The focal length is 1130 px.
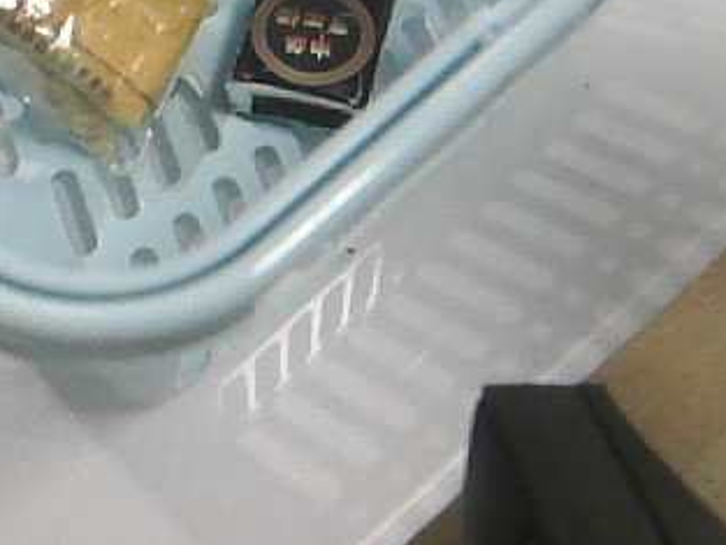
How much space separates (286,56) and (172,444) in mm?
153

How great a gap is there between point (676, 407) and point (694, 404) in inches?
0.77

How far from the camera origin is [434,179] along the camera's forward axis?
46.1cm

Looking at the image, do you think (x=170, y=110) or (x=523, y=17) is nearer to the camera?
(x=523, y=17)

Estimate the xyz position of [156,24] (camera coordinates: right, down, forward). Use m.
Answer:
(-0.077, -0.093, 0.418)

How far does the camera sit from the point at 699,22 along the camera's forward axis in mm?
503

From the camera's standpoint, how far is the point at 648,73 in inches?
19.34

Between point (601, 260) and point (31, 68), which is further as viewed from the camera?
point (601, 260)

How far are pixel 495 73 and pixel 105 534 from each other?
226 millimetres

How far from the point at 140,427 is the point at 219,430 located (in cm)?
2.9

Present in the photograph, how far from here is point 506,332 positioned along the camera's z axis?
0.442 meters

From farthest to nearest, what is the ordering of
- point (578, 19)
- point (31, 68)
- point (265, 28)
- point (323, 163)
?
point (265, 28) → point (31, 68) → point (578, 19) → point (323, 163)

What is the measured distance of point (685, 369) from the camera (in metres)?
1.276

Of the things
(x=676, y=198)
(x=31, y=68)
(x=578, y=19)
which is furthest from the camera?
(x=676, y=198)

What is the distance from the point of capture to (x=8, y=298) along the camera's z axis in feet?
0.755

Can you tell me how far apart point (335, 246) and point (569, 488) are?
6.33 inches

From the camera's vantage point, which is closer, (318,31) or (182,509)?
(182,509)

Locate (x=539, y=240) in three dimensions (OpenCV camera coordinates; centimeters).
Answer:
(6.8, -1.3, 45.8)

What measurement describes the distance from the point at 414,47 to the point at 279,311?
0.420 ft

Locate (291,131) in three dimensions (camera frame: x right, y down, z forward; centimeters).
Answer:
(-2.9, -5.7, 45.4)

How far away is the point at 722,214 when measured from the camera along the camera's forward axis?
0.471 m

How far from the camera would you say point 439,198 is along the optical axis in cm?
45.9

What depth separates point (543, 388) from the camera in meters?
0.112
